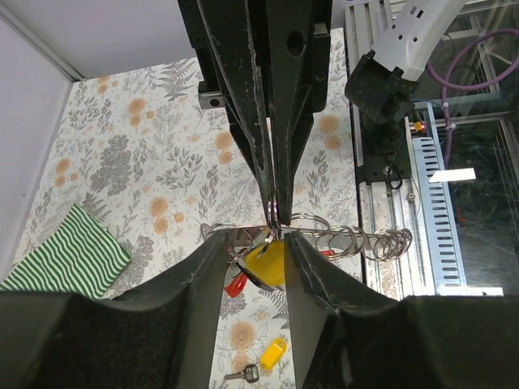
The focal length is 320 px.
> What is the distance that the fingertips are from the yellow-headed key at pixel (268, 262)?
about 0.019 metres
